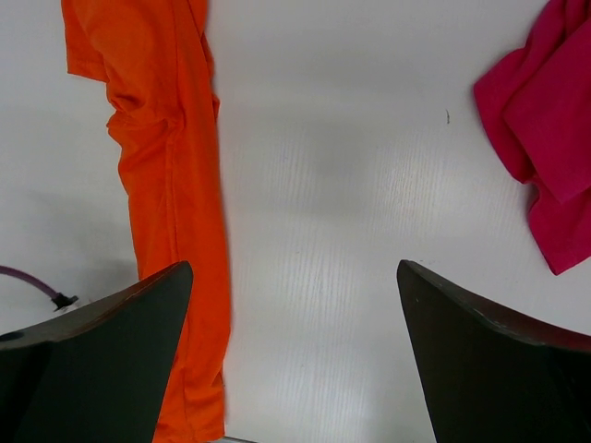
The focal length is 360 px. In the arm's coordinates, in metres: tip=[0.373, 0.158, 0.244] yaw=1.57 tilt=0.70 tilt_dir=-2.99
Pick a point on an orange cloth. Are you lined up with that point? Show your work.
Orange cloth: pixel (144, 46)
Where the gripper would land if lowered straight down: (325, 202)
Error right in the picture ≈ -0.167 m
Error up in the picture ≈ 0.149 m
Picture right, in the arm's axes = (cos(yaw), sin(yaw)) = (cos(1.57), sin(1.57)) = (0.001, 1.000)
Picture up, in the arm's axes = (-sin(yaw), cos(yaw)) = (-1.000, 0.001)
Move = error right × picture right + error up × picture up = -0.167 × (0.001, 1.000) + 0.149 × (-1.000, 0.001) = (-0.149, -0.167) m
New position = tip + move = (0.373, 0.158) + (-0.149, -0.167) = (0.224, -0.009) m
Length of the move = √((-0.149)² + (-0.167)²) = 0.224 m
Lined up (within 0.02 m)? 0.224 ≥ 0.02, so no
